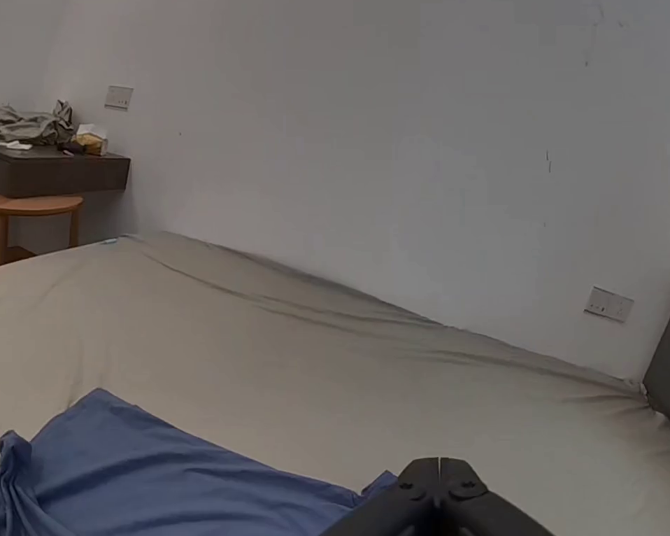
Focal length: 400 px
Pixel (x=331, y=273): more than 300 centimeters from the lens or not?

Nope.

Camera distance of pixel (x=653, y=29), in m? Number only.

0.935

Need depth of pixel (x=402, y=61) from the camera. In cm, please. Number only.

123.3

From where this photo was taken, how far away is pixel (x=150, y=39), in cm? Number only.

150.4

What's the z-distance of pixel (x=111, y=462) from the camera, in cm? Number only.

47.0

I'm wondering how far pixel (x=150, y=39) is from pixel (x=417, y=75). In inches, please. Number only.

47.5

